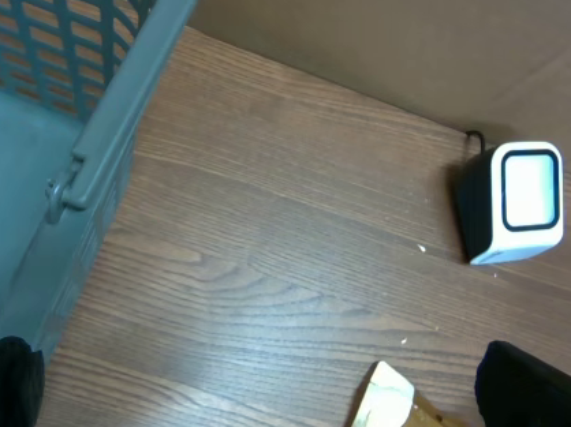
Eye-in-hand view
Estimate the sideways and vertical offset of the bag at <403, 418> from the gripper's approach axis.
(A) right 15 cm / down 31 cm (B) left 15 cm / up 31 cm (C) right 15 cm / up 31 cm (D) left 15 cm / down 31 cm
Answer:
(A) right 15 cm / down 31 cm
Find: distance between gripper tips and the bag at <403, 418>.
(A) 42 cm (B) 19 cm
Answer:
(A) 42 cm
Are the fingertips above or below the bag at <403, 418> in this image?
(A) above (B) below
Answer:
(A) above
